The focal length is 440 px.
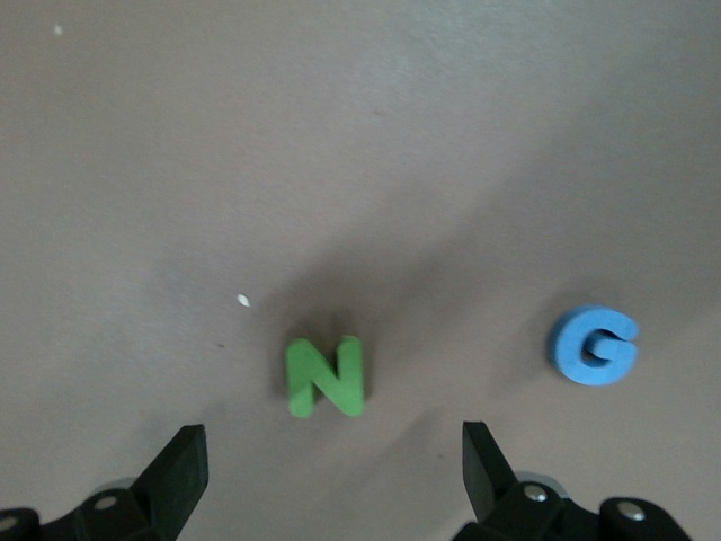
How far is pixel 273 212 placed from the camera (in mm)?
167

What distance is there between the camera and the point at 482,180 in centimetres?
16.3

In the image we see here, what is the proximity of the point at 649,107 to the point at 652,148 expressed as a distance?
15 millimetres

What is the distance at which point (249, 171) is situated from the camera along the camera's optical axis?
16.4cm

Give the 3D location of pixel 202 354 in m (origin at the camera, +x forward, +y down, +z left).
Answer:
(0.178, 0.034, 0.066)

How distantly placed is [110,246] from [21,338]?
57 millimetres

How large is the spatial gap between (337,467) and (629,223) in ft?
0.51

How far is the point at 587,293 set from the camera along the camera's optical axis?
17.1cm

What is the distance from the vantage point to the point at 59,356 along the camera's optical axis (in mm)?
180

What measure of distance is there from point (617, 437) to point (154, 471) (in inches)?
6.97

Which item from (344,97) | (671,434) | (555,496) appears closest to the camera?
(555,496)

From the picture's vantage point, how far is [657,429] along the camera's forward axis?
0.595 feet

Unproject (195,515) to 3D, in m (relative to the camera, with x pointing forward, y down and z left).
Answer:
(0.193, 0.109, 0.075)

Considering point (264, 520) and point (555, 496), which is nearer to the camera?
point (555, 496)

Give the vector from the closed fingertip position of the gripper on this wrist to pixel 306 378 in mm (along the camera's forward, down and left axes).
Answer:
(9, -18, 12)

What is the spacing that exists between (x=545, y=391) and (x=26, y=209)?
21.9cm

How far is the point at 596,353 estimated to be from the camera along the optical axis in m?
0.17

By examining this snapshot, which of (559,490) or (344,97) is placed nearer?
(344,97)

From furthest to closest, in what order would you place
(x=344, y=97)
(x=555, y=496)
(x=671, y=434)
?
(x=671, y=434) > (x=344, y=97) > (x=555, y=496)

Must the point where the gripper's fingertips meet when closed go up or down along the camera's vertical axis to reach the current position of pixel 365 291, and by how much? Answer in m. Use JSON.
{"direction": "up", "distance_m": 0.052}

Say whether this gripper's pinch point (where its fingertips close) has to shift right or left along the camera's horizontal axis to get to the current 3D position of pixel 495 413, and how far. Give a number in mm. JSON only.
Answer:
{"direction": "right", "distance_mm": 66}

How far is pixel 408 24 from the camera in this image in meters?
0.15

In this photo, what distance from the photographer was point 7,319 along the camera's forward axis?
0.18m

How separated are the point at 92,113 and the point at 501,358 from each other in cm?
18.4

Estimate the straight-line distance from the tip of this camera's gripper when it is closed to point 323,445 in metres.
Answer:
0.03

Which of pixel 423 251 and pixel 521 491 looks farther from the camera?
pixel 423 251

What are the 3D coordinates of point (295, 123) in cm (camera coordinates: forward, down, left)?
(16.0, -5.5, 2.5)
